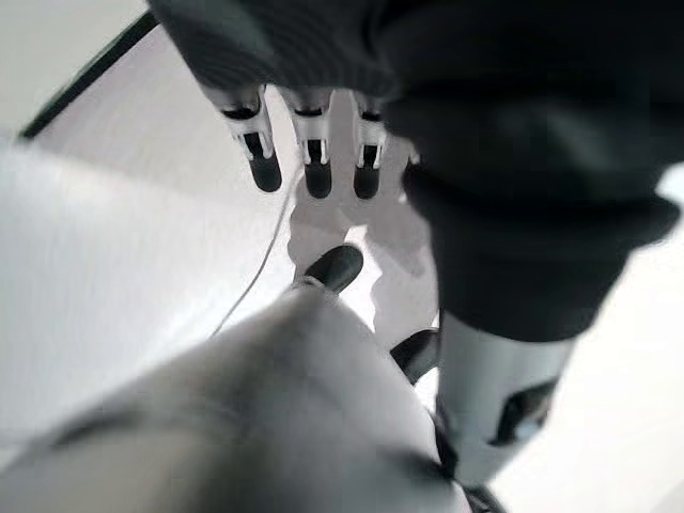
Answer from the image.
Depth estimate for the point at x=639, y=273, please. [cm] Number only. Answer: 64.0
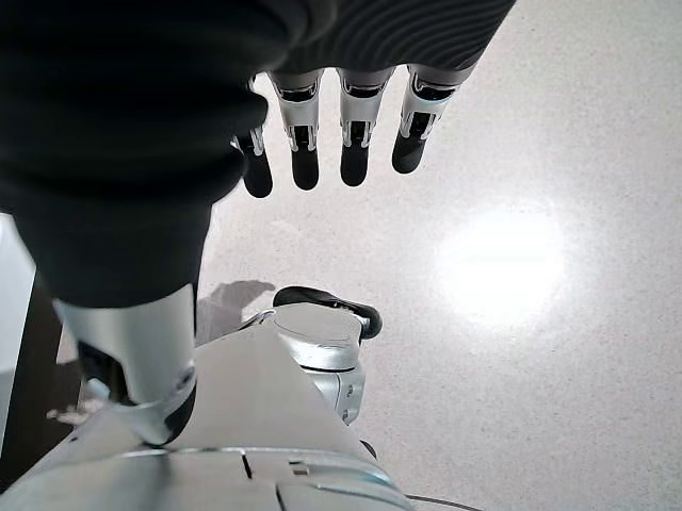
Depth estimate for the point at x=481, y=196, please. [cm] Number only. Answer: 61.8
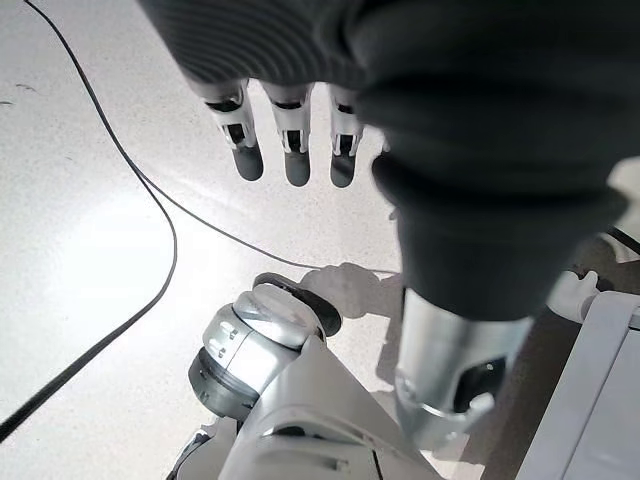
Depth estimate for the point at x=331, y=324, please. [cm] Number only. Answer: 62.3
